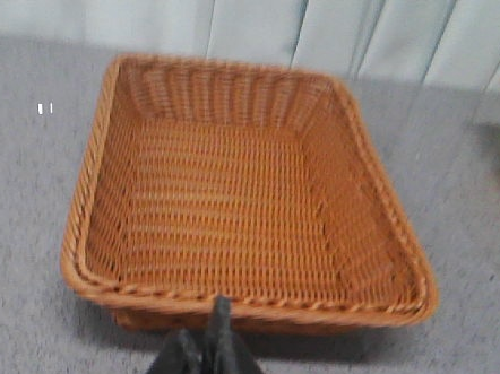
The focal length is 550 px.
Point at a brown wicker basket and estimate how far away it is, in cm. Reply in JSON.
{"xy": [234, 181], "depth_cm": 51.8}
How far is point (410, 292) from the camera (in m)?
0.37
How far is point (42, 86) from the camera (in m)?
0.62
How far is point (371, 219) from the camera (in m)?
0.44
